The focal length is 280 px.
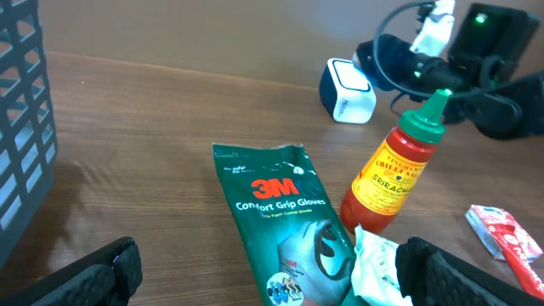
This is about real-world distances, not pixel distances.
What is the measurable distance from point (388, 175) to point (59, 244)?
32.3 centimetres

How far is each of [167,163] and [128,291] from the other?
0.939ft

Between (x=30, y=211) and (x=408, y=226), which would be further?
(x=408, y=226)

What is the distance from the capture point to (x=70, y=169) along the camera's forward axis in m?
0.317

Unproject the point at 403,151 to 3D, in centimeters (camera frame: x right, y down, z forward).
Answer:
(12.7, -0.2, 26.8)

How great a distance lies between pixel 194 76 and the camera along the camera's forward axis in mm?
567

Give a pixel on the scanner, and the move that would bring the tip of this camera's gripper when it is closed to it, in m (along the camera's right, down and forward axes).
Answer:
(348, 92), offset (0.144, -0.150, 0.428)

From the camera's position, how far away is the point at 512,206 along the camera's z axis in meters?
0.454

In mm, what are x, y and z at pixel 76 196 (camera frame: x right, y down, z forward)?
(-210, 46, 292)

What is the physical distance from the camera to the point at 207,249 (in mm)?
278

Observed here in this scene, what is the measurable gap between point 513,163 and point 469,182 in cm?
19.4

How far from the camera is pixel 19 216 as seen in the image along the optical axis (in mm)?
226

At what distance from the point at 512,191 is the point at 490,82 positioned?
29.4 centimetres

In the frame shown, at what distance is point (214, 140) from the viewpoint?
417mm

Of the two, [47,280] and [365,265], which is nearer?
[47,280]

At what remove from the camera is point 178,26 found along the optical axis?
21.04 inches

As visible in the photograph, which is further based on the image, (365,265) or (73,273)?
(365,265)

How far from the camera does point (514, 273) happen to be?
1.053ft
